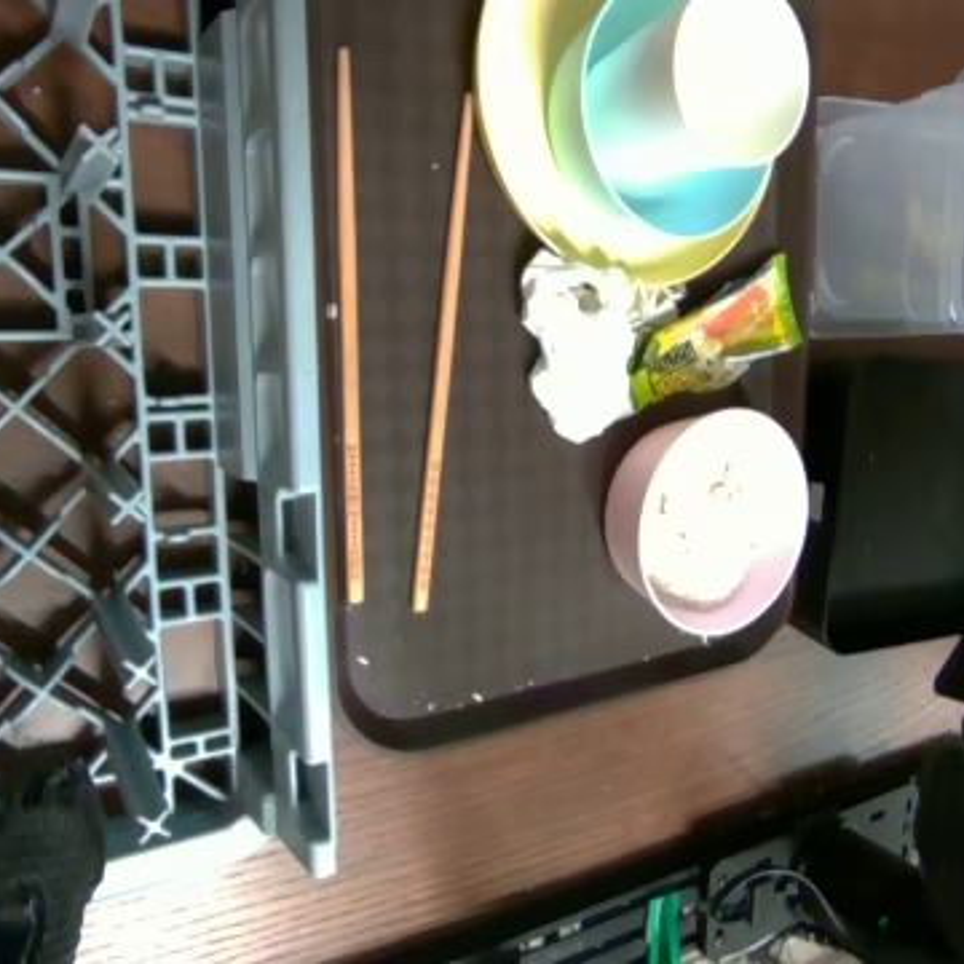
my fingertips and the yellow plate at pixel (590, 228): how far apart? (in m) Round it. Around 0.36 m.
